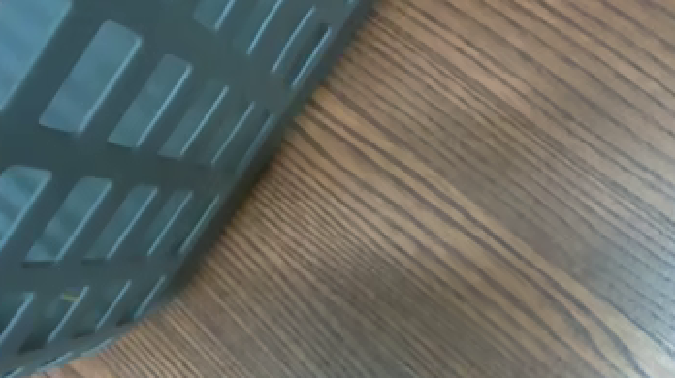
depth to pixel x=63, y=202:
0.162 m
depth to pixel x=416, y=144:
0.265 m
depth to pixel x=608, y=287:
0.233 m
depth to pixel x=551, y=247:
0.242 m
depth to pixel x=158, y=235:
0.217 m
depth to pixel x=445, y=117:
0.263 m
